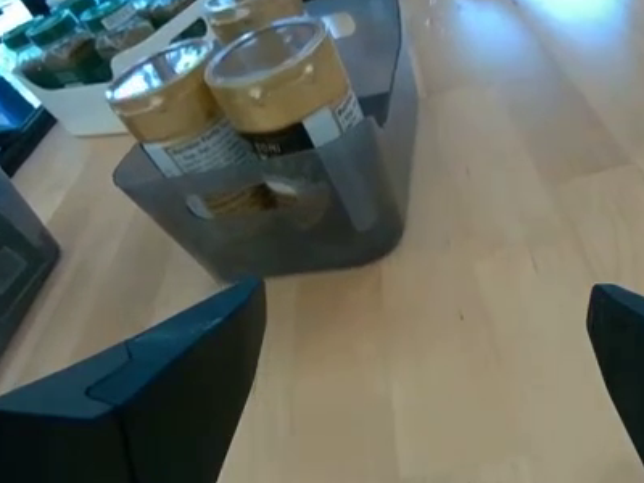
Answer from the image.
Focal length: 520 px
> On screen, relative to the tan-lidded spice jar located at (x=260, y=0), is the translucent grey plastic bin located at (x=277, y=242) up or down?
down
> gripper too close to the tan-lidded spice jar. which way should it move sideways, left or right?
right
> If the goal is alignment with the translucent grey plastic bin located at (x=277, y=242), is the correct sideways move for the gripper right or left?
left
